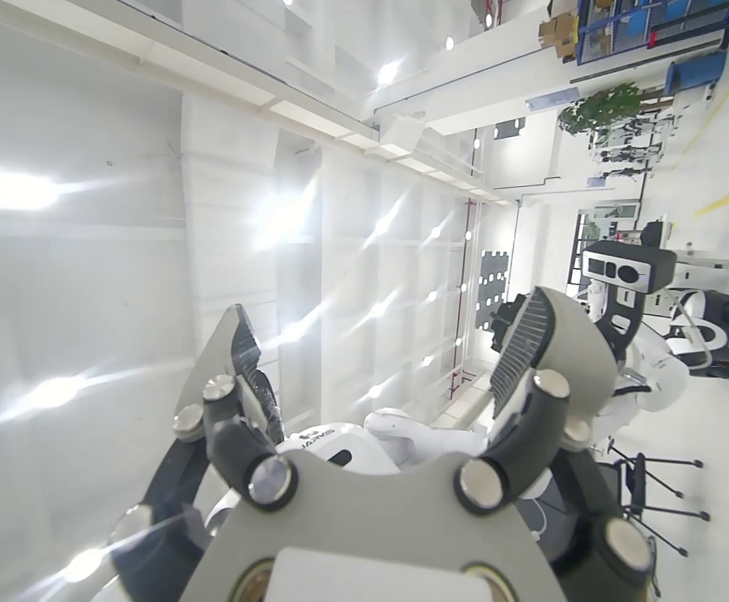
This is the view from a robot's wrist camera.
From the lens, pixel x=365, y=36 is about 4.2 meters away.
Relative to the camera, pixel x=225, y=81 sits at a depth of 2.2 meters.
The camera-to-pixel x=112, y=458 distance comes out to 3.1 meters.
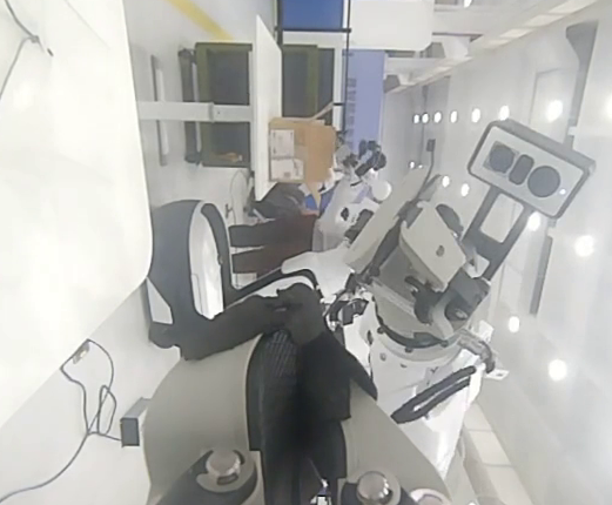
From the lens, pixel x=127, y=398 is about 2.1 meters away.
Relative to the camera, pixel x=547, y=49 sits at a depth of 6.6 meters.
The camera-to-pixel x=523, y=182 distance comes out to 0.3 meters.
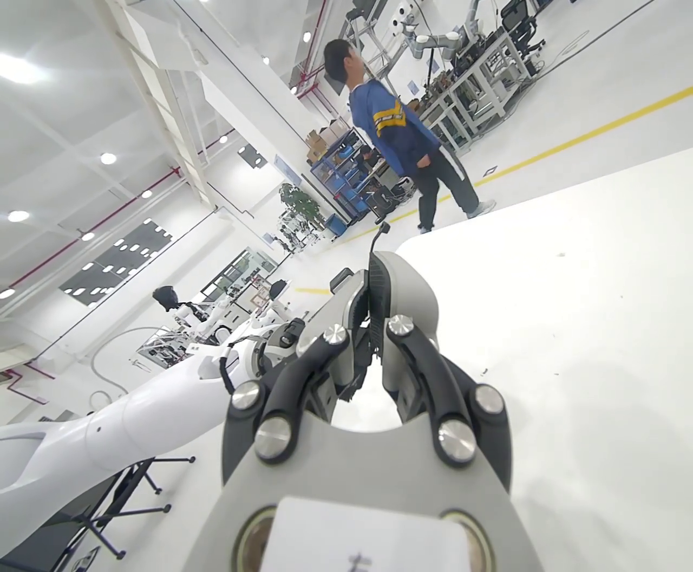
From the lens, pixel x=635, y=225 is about 0.3 meters away.
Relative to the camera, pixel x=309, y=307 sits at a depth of 3.5 meters.
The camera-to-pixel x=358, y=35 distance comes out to 3.7 meters.
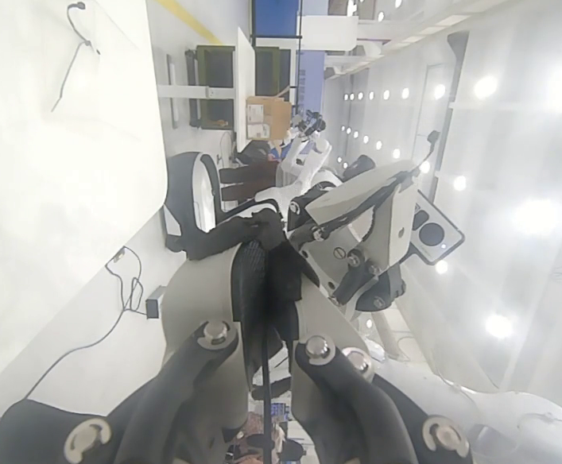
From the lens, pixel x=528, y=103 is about 4.8 meters away.
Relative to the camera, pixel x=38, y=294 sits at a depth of 0.3 meters.
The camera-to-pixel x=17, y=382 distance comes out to 1.1 meters.
